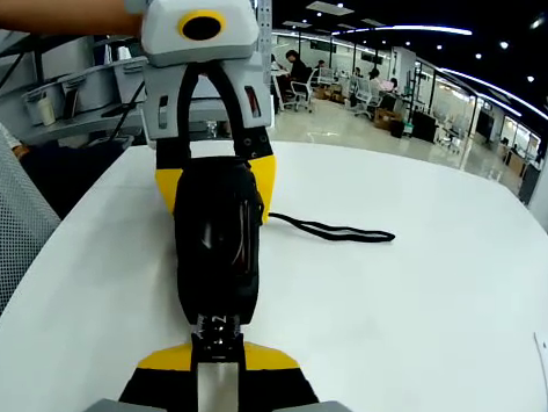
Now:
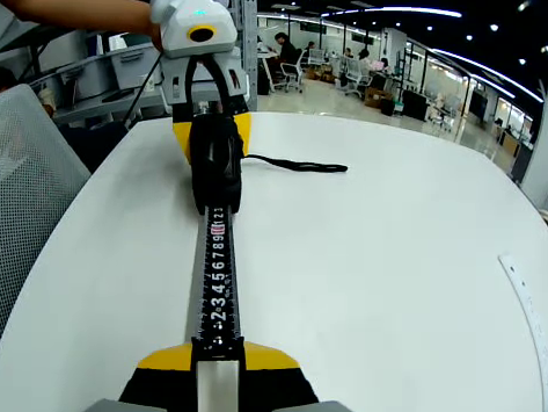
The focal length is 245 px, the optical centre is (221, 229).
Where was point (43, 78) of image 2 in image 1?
[44, 86]
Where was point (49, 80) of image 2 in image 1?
[49, 89]
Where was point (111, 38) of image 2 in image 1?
[121, 48]
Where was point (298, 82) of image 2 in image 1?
[308, 102]
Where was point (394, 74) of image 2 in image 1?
[404, 95]
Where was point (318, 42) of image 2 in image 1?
[327, 61]
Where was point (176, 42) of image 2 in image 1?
[162, 40]
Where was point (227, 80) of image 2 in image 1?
[242, 103]
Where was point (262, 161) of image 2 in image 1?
[282, 217]
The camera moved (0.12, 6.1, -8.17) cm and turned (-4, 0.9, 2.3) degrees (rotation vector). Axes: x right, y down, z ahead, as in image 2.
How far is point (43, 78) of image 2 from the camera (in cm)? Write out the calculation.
Match in image 1: (44, 86)
Lens distortion: too large to triangulate
Depth by eye ~ 90.7 cm
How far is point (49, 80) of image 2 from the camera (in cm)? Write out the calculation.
Match in image 1: (49, 89)
Lens distortion: too large to triangulate
Depth by eye ~ 93.0 cm
